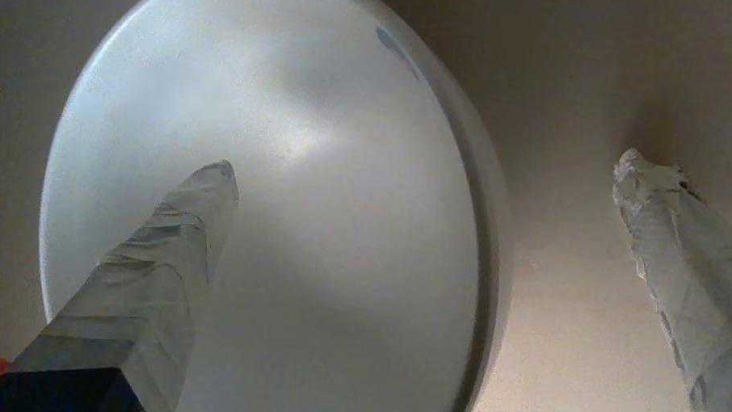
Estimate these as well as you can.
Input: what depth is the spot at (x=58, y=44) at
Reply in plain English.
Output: Estimated at 8.2 inches.
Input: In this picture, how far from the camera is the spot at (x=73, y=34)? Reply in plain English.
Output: 8.0 inches or so.
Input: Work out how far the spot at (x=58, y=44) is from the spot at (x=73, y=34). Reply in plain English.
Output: The distance is about 0.4 inches.
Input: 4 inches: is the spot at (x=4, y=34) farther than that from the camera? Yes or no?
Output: Yes.
